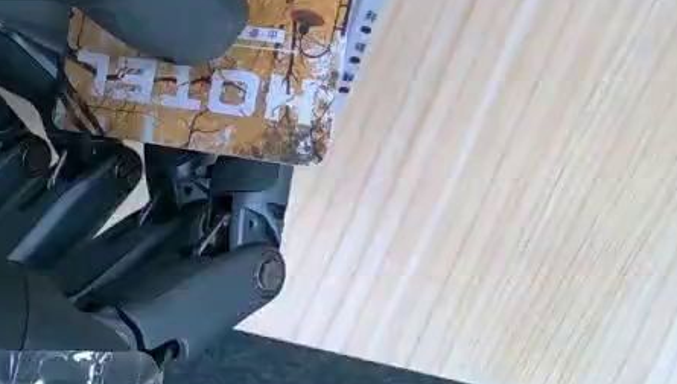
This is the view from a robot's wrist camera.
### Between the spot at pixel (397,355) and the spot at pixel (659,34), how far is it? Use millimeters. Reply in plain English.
The distance of the spot at pixel (659,34) from the spot at pixel (397,355) is about 127 millimeters.

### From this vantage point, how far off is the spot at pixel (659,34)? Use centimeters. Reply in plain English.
Seen from the camera, the spot at pixel (659,34) lies at a depth of 20.7 centimeters.

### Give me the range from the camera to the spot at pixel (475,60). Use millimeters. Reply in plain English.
Measured from the camera, the spot at pixel (475,60) is 192 millimeters away.

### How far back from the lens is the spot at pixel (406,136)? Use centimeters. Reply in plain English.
Measured from the camera, the spot at pixel (406,136) is 19.7 centimeters away.

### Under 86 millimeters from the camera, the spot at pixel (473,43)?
No.

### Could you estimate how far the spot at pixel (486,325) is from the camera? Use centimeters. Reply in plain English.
Relative to the camera, the spot at pixel (486,325) sits at a depth of 23.6 centimeters.

